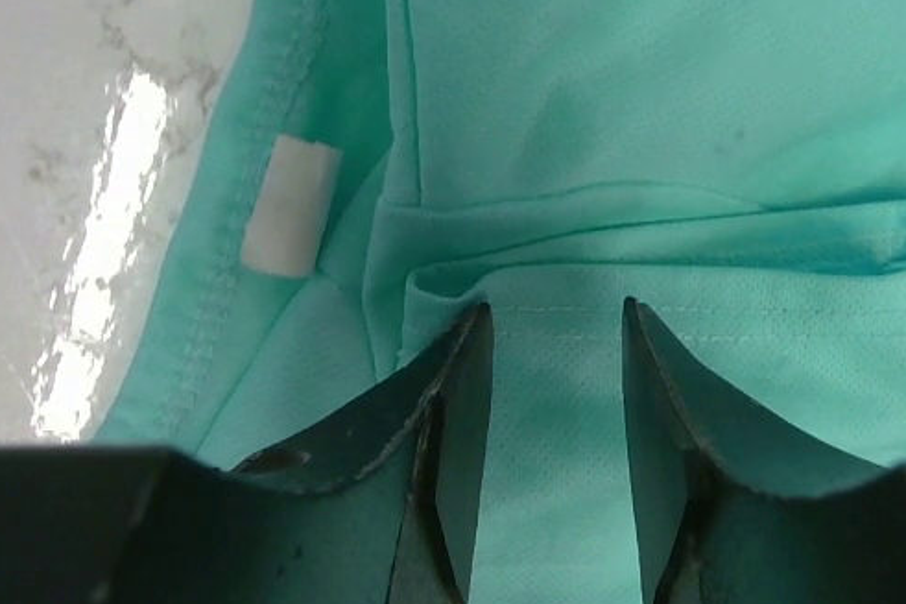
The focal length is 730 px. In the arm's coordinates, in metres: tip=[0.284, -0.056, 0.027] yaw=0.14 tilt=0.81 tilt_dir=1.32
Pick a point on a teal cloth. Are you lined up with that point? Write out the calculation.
Teal cloth: at (615, 47)
Where the gripper would land if lowered vertically: (538, 314)
Error right in the image ≈ 0.017 m
Error up in the image ≈ 0.056 m
Image right, in the arm's axes = (cos(yaw), sin(yaw)) = (cos(0.14), sin(0.14)) = (0.990, 0.140)
Image up, in the arm's axes = (-sin(yaw), cos(yaw)) = (-0.140, 0.990)
Move = error right * image right + error up * image up = 0.017 * (0.990, 0.140) + 0.056 * (-0.140, 0.990) = (0.009, 0.058) m
New position = tip + move = (0.284, -0.056) + (0.009, 0.058) = (0.293, 0.002) m
Length of the move = sqrt(0.009^2 + 0.058^2) = 0.059 m
Lined up (within 0.02 m)? 0.059 >= 0.02, so no
